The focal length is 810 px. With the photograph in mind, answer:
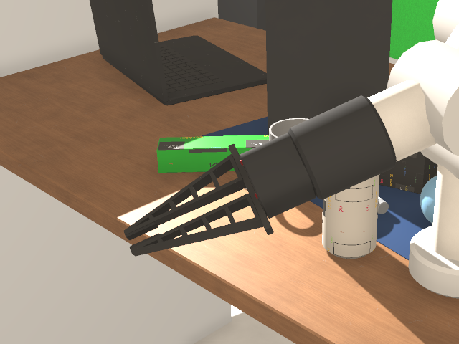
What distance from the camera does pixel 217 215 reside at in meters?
0.725

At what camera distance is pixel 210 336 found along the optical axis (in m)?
2.218

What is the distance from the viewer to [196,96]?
1409mm

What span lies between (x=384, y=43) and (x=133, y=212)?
0.429 metres

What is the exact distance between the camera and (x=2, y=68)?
1.555 meters

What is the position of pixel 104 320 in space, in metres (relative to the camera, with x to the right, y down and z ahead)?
(-0.298, 0.355, 1.940)

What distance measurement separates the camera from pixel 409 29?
4.128 metres

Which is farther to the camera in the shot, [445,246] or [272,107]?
[272,107]

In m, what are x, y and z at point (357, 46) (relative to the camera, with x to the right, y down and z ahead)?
(0.183, -0.179, 1.161)

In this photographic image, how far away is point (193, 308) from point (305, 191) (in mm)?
1489

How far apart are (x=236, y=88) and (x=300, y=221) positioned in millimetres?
479

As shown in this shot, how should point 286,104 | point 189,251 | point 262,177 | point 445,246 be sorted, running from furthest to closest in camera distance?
point 286,104, point 189,251, point 445,246, point 262,177

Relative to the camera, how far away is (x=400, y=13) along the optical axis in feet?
13.597

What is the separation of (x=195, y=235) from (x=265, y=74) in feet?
2.639

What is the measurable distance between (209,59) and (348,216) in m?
0.740

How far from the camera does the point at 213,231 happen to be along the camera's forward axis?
0.711 metres

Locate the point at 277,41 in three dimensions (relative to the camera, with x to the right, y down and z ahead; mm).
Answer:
(69, -188, 1170)

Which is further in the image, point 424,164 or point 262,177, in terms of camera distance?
point 424,164

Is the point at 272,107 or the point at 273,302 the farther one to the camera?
the point at 272,107

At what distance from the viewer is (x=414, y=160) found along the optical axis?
41.43 inches

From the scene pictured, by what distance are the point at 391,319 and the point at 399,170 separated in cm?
29.0

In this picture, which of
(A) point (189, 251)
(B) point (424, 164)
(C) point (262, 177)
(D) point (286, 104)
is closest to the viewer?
(C) point (262, 177)

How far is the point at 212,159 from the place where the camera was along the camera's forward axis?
1.142 metres
